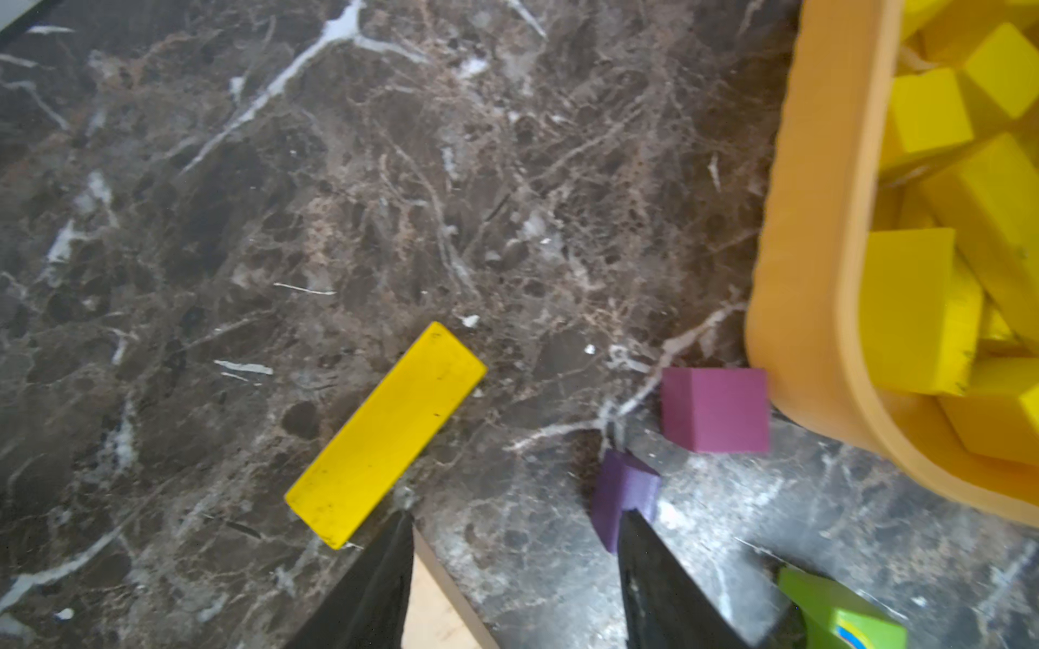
For an observer opposite the camera and looking at it, does the green block at pixel (846, 623) appear to the right of the yellow bar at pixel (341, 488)?
=> No
A pointer held at the small cube at pixel (716, 406) should indicate the yellow bar. Which way in the image does it aim horizontally, left or right?
=> Left
From the point of view of a person staring straight into this camera, is the small cube at pixel (716, 406) toward their left or right?
=> Left
